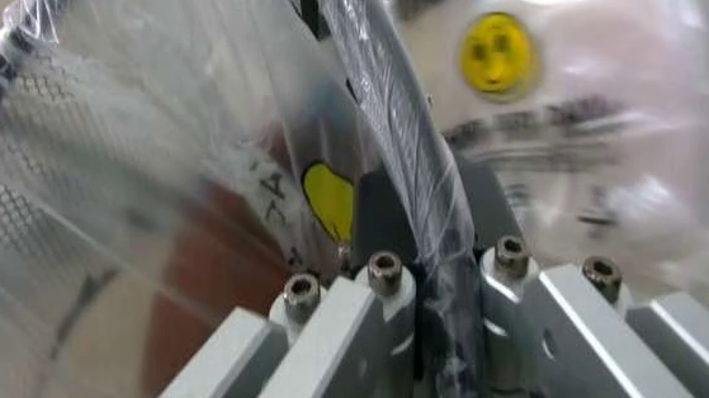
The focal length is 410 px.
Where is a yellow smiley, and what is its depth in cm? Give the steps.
Pixel: (497, 55)
Edge pixels: (469, 28), (530, 89)
Span in pixels = √((530 − 469)² + (89 − 28)²) = 86 px
Actual span ≈ 8.7 cm
Distance = focal length × actual span ÷ span in pixels = 410 × 8.7 ÷ 86 = 41.5 cm
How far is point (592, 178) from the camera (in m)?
0.35
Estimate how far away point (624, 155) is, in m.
0.32
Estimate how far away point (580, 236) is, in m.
0.38
